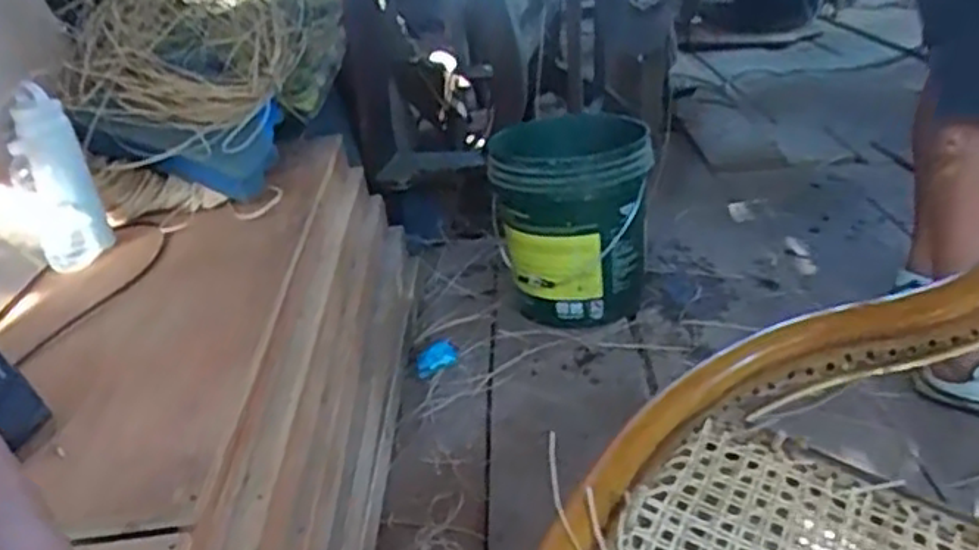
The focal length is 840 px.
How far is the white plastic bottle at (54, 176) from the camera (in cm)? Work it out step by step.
Edge pixels: (17, 87), (91, 265)
True span: about 27.6 cm
Span in pixels = sqrt((91 - 17)^2 + (265 - 87)^2) = 193 px
Depth = focal length * true span / span in pixels = 840 * 27.6 / 193 = 120.1 cm
